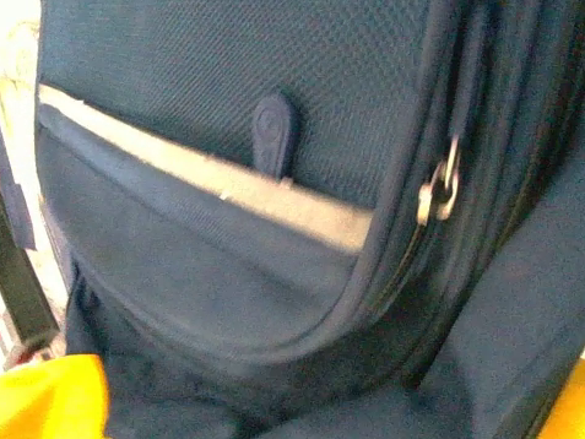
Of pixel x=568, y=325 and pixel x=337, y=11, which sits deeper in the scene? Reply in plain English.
Looking at pixel x=568, y=325 and pixel x=337, y=11, the one further back is pixel x=337, y=11.
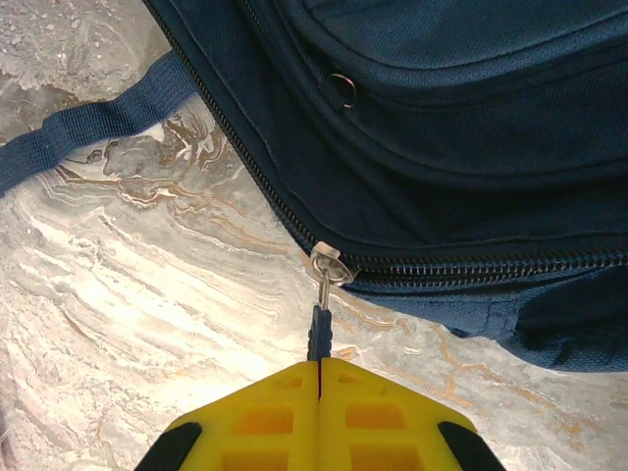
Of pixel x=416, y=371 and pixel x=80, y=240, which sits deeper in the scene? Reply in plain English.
Looking at pixel x=416, y=371 and pixel x=80, y=240, the one further back is pixel x=80, y=240.
